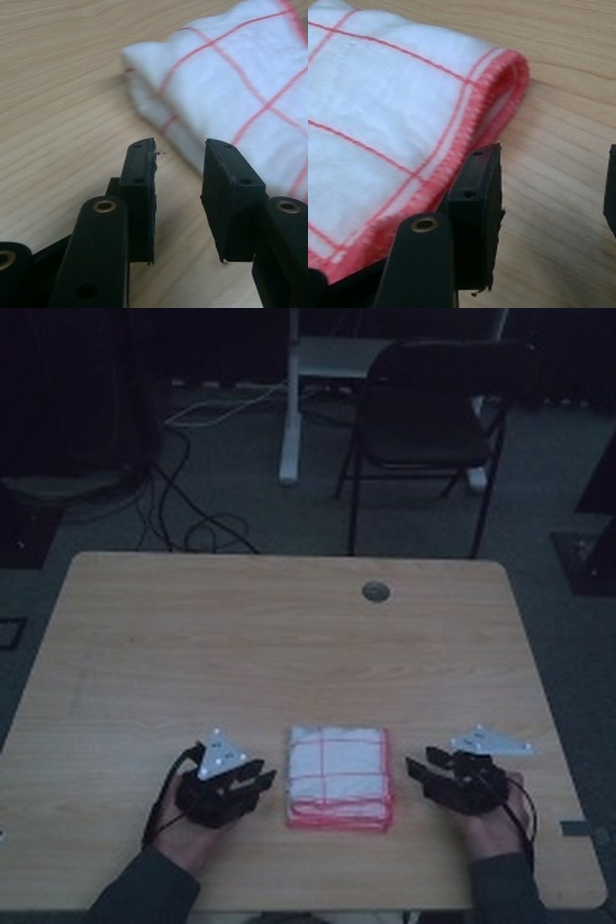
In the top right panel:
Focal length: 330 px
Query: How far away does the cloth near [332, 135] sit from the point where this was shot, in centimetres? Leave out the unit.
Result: 14.5
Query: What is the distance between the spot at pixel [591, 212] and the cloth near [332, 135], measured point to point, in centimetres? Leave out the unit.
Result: 10.8
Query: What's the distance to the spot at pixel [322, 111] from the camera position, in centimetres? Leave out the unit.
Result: 15.5
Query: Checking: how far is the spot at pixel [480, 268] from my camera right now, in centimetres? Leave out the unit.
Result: 7.0
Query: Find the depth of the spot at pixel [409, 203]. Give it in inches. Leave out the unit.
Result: 4.7
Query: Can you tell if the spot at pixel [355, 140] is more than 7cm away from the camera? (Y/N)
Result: Y
